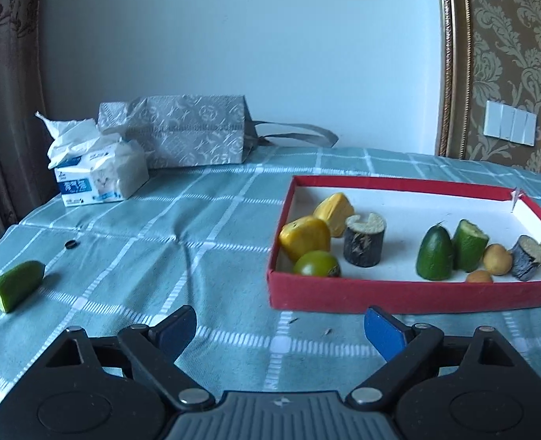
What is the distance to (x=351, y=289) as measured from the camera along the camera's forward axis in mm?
179

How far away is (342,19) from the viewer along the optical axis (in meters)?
0.58

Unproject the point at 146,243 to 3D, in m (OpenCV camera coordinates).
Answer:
(-0.129, 0.023, 0.288)

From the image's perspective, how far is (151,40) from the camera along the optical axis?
68.4 centimetres

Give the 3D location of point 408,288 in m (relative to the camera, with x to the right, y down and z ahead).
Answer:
(0.089, 0.043, 0.171)

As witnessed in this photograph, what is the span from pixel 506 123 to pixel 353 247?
0.65 m

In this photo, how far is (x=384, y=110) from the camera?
66.9 centimetres

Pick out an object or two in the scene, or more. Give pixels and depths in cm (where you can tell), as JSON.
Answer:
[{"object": "tissue pack", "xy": [95, 173], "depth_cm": 37.0}, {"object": "red-walled tray", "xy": [421, 295], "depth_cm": 17.3}, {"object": "dark cylinder", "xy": [364, 239], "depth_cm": 22.4}, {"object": "round green fruit", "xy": [317, 265], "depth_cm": 19.4}, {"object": "grey bag", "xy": [182, 130], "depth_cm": 48.2}, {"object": "small black ring", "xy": [71, 244]}]

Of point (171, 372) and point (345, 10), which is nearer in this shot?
point (171, 372)

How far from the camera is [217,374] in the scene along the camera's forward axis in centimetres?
15.7

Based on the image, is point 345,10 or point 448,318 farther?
point 345,10

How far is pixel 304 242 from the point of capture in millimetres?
225

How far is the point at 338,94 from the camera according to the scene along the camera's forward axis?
678 mm

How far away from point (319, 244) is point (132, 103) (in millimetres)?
444

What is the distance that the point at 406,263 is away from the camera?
0.778ft

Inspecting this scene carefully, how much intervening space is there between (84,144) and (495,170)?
30.14 inches

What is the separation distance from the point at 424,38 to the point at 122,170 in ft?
2.36

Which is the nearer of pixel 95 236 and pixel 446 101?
pixel 95 236
